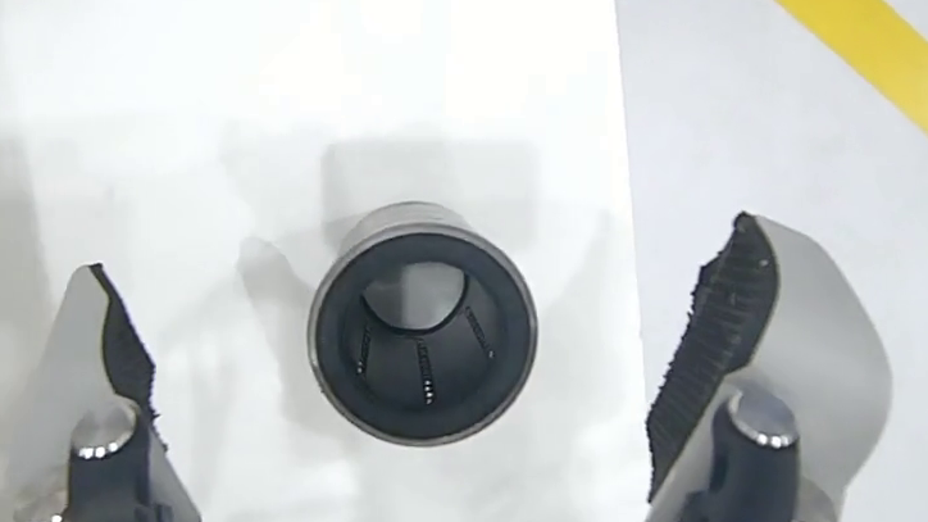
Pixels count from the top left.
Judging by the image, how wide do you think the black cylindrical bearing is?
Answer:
49 millimeters.
